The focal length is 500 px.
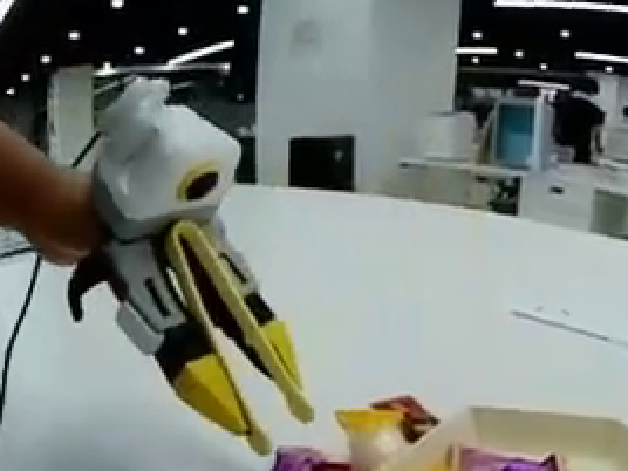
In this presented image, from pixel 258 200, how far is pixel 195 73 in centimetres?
512.3

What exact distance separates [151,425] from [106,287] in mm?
448

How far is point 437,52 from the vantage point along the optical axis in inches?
133.13

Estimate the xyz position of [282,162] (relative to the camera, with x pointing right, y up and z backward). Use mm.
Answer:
(-233, 509, -3452)

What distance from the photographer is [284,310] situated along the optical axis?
614 mm

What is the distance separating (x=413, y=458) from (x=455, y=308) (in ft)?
1.128

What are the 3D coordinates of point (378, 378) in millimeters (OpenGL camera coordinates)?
(57, -130, -435)

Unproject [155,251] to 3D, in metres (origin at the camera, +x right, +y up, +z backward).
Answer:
(-0.096, -0.005, -0.291)

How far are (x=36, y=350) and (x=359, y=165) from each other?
262.9 cm

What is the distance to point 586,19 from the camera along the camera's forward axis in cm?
500.3

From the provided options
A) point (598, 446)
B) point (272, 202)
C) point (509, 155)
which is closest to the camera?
point (598, 446)

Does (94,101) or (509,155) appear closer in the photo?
(509,155)

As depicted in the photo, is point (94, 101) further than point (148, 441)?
Yes

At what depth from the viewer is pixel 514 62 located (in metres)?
5.793

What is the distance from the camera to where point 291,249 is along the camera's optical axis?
2.987ft

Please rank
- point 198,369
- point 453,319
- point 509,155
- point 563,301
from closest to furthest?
point 198,369
point 453,319
point 563,301
point 509,155

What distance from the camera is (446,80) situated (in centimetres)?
350.8

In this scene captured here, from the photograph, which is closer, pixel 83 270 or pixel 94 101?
pixel 83 270

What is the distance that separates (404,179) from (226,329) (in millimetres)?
3089

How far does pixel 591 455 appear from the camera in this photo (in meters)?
0.281

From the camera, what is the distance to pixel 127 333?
267mm

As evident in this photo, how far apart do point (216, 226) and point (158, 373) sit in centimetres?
21.5

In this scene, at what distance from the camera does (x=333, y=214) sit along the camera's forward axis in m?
1.223
